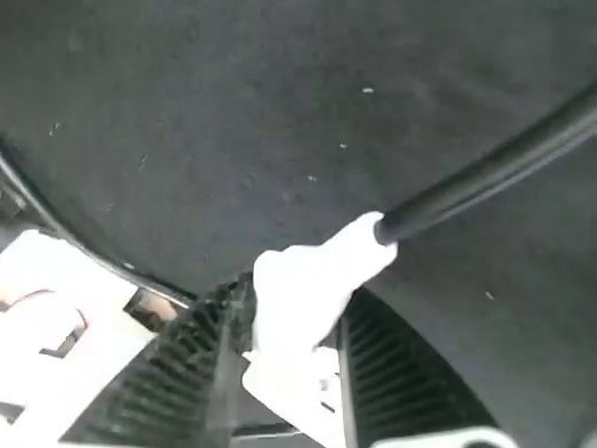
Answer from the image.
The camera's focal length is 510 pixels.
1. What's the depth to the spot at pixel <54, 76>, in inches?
6.2
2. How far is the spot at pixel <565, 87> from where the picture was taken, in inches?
3.9
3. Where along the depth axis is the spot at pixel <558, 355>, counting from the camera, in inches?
5.8
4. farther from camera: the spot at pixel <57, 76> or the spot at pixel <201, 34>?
spot at pixel <57, 76>
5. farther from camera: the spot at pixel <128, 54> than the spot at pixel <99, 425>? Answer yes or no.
yes
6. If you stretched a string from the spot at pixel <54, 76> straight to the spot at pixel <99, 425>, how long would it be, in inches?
4.5
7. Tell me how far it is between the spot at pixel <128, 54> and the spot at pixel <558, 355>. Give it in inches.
5.8
